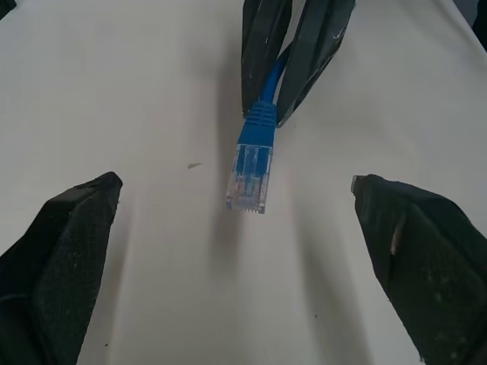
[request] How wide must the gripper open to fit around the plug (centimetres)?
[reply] Looks like 1.1 cm.
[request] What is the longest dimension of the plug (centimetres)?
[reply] close to 3.7 cm
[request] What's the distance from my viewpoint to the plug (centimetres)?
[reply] 10.8 cm.
